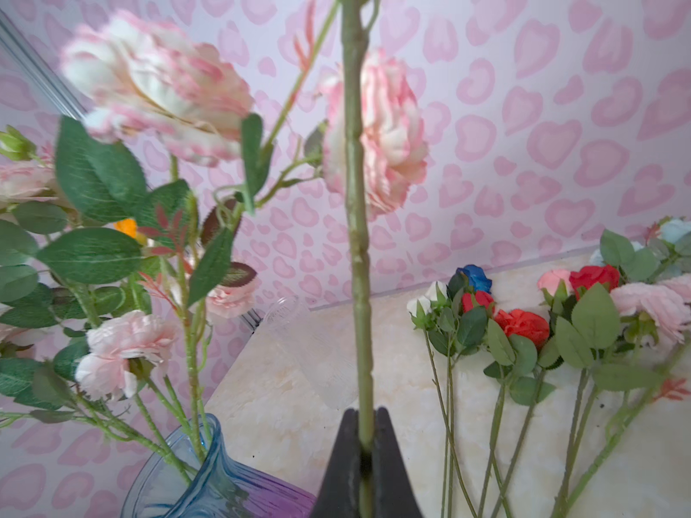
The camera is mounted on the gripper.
1. Could you check which is nearer to the camera, the surface at (x=518, y=441) or the surface at (x=679, y=159)?
The surface at (x=518, y=441)
2. How far off is the surface at (x=112, y=270) from whoever took this picture? A rough figure will do.
About 17 cm
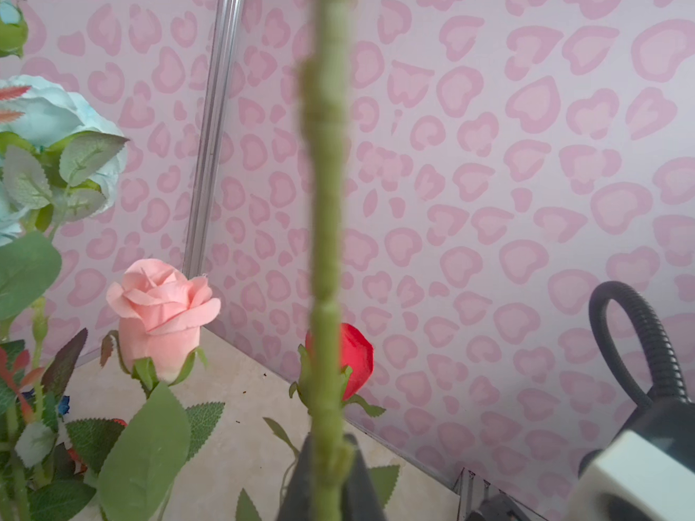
3. Could you check which is nearer to the camera, the surface at (x=596, y=23) or the surface at (x=405, y=268)?
The surface at (x=596, y=23)
4. How far off is the surface at (x=412, y=283) from whoever took this picture? A rough figure will do.
About 69 cm
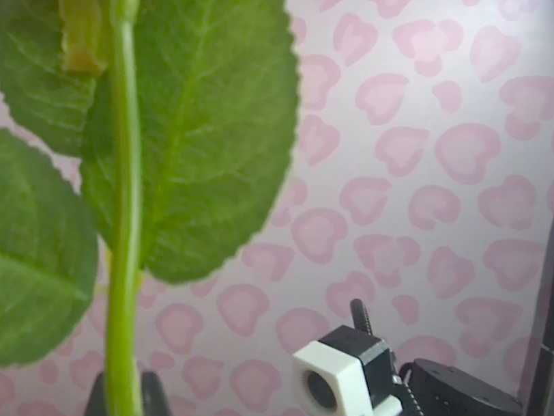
5. Could you check which is nearer to the camera, the surface at (x=15, y=147) or the surface at (x=448, y=175)?
The surface at (x=15, y=147)
6. How far off is the surface at (x=518, y=267) from whoever took this picture? A rough figure will do.
About 72 cm
